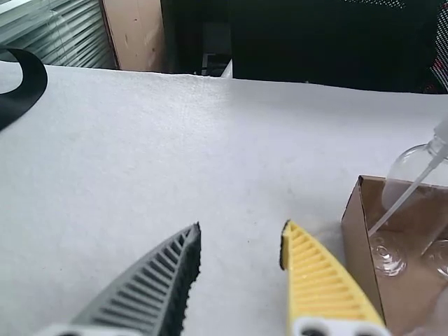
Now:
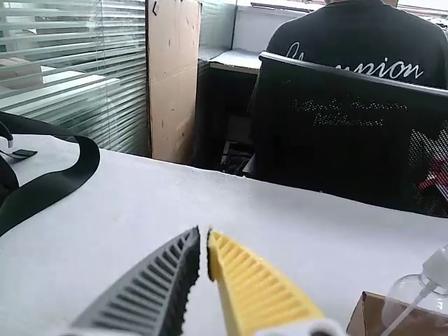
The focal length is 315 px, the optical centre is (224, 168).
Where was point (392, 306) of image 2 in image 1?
[393, 186]
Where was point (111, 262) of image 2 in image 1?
[74, 185]
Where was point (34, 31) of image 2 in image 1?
out of view
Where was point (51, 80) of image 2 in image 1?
out of view
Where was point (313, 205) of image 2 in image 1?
[299, 98]
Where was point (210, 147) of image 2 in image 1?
[187, 62]
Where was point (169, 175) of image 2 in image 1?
[133, 85]
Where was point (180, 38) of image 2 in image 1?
out of view
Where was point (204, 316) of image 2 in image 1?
[184, 226]
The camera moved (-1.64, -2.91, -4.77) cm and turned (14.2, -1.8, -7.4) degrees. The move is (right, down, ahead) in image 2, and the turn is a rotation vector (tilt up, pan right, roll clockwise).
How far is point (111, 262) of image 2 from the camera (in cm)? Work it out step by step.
Same point in image 1: (74, 185)
Lens distortion: small
Corrected for the turn = (74, 185) rotated by (-14.2, 1.8, 7.4) degrees = (75, 245)
Parallax in x = 75 − 111 = -36 px
Pixels from centre = 75 − 224 = -149 px
Depth = (focal length × move right − pixels from centre × move ahead) / parallax = (315 × (-1.64) − (-149) × (-4.77)) / (-36) = (-516.6 − 710.73) / (-36) = -1227.33 / (-36) = 34.1 cm
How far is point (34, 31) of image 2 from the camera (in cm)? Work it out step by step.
Same point in image 1: out of view, so can't triangulate
Depth ≈ 63.5 cm
